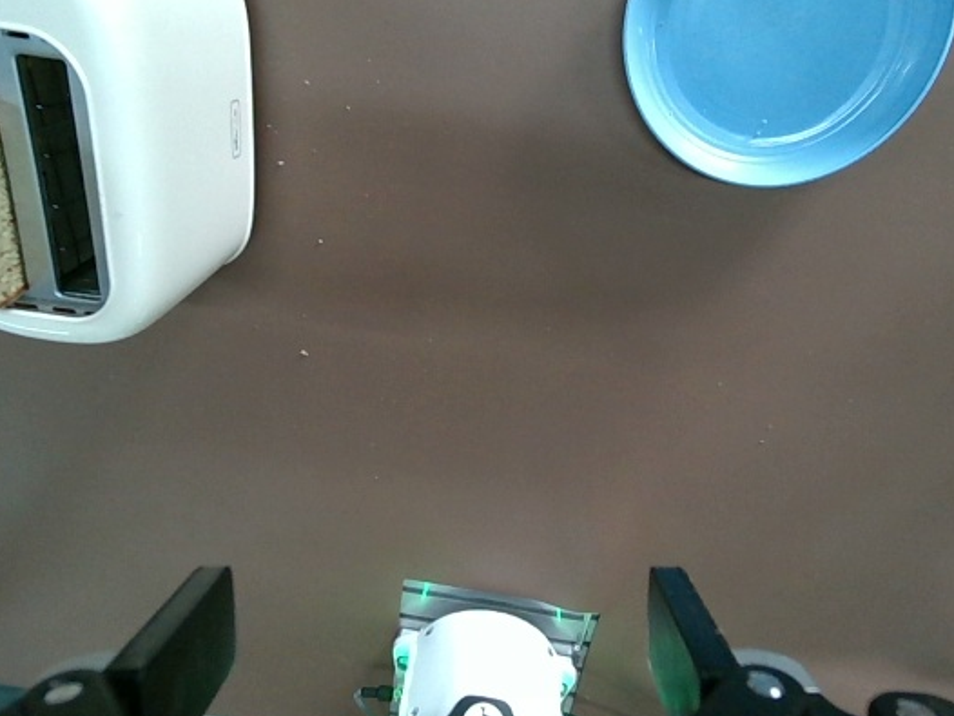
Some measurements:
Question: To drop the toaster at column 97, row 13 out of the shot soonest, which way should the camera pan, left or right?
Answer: Right.

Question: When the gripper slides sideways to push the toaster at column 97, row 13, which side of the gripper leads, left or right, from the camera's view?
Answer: Left.

